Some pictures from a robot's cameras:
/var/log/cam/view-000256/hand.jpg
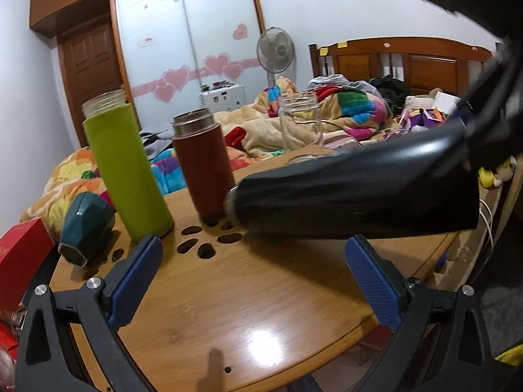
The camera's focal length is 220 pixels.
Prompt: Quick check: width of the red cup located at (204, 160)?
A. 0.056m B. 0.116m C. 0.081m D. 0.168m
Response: A

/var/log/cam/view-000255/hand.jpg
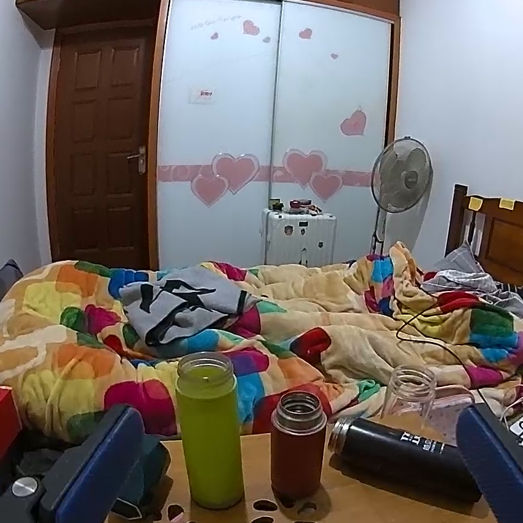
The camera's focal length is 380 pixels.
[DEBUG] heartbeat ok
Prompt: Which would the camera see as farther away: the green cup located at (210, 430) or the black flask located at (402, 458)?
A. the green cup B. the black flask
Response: B

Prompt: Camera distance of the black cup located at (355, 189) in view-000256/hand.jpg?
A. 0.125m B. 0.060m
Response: A

